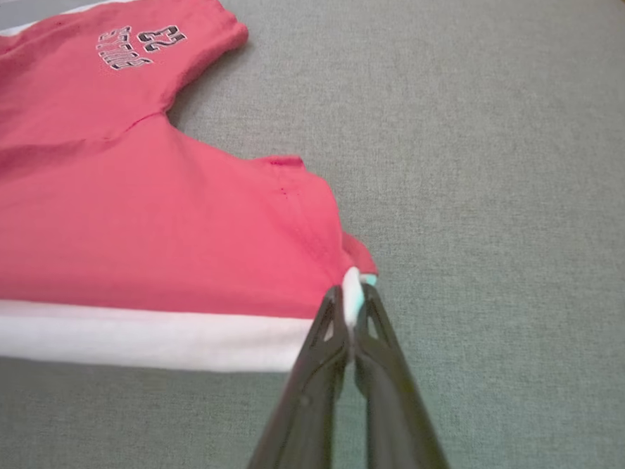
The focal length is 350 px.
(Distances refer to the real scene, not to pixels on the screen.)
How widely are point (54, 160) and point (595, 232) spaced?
0.335 metres

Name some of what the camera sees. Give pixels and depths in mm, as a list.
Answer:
- garment (107,219): 203 mm

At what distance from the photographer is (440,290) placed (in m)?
0.185

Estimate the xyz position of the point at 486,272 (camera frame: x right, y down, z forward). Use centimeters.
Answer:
(9.8, 2.1, 18.7)

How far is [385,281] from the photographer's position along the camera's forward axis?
0.624 feet

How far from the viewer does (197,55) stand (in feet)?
0.876

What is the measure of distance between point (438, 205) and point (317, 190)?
77mm

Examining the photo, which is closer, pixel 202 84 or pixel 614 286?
pixel 614 286

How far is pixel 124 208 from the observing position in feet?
0.676

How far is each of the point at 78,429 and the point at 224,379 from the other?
3.21 inches

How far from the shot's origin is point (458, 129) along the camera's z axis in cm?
23.0

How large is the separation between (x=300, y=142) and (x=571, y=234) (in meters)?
0.177

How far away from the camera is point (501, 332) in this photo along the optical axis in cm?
17.3

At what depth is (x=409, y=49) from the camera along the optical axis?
26.9cm

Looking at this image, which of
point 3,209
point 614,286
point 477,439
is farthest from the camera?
point 3,209

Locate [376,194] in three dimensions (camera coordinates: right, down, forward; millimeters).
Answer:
(40, -25, 213)

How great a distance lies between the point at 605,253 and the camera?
0.610 feet

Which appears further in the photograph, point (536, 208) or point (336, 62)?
point (336, 62)
